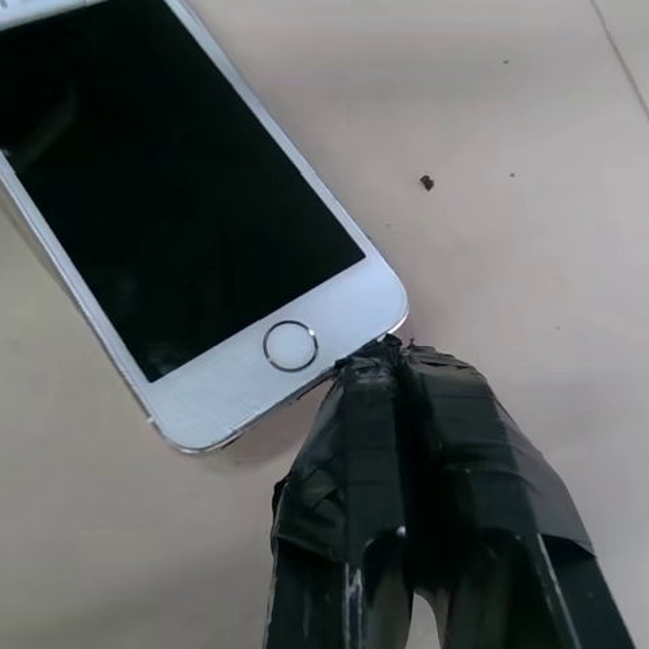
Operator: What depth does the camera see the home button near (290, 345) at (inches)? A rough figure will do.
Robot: It's 4 inches away.
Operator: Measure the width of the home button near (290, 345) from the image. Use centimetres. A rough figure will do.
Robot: Maybe 1 centimetre.
